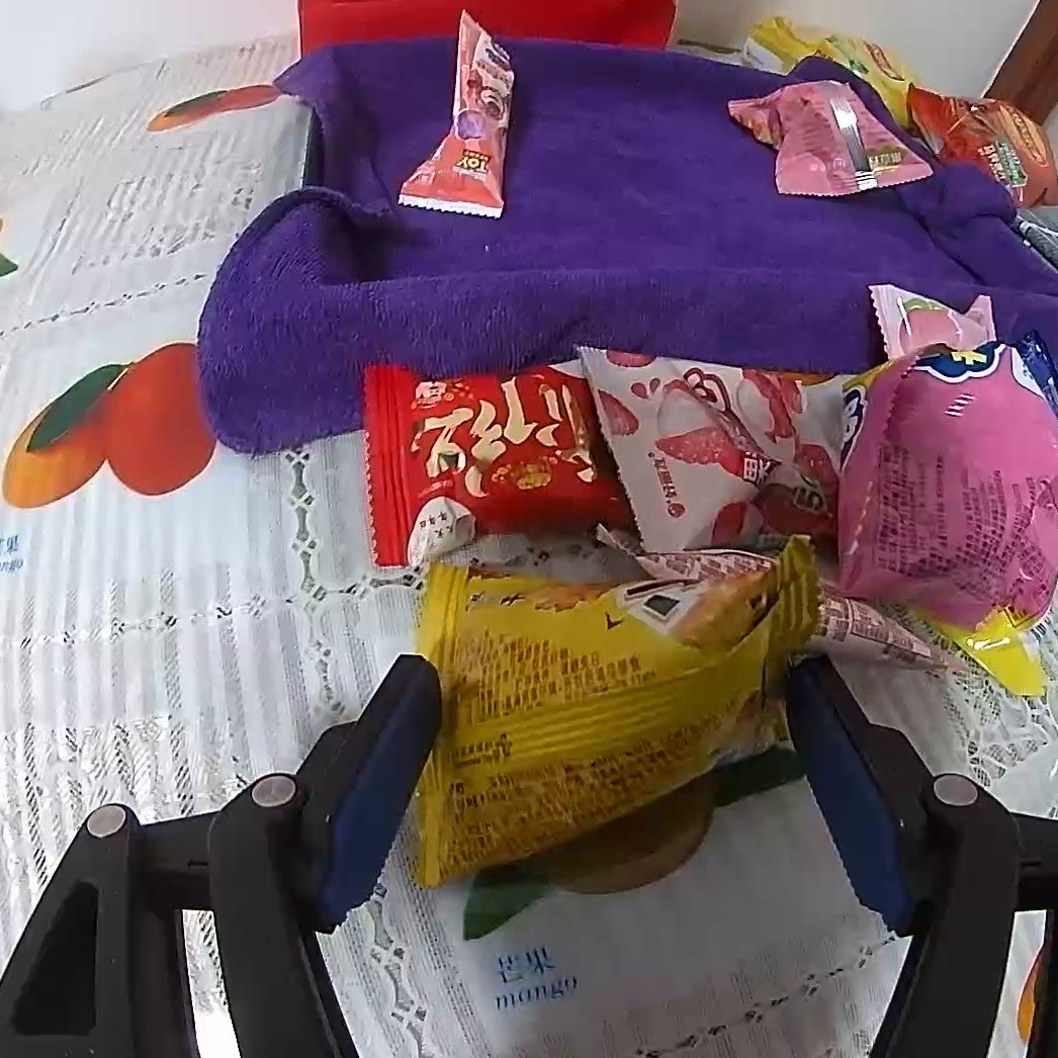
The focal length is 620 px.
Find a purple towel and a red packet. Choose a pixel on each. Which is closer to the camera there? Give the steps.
Purple towel: pixel (645, 230), depth ~ 22.2 cm
Red packet: pixel (494, 462), depth ~ 13.5 cm
Depths: 13.5 < 22.2
Answer: red packet
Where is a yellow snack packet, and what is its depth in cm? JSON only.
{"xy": [605, 695], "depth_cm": 9.9}
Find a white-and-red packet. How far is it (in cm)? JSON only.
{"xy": [716, 442], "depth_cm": 15.1}
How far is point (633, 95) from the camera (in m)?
0.28
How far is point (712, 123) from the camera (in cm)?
29.3
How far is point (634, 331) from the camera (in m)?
0.17
